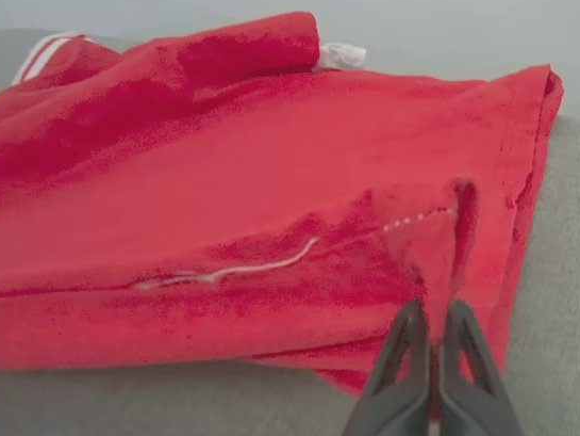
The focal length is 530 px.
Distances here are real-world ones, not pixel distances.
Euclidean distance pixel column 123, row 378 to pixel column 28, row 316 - 1.5in.
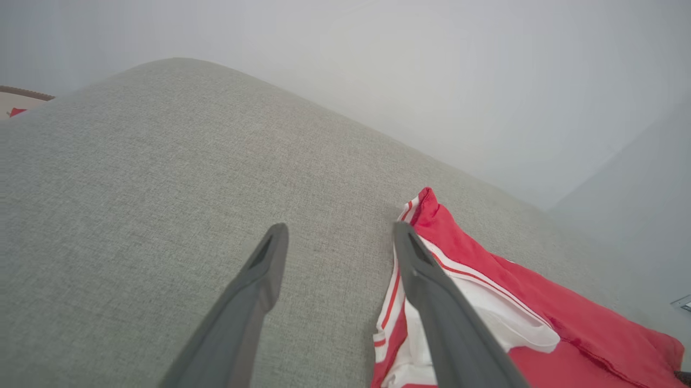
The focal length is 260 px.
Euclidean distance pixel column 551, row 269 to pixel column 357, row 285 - 11.7in.
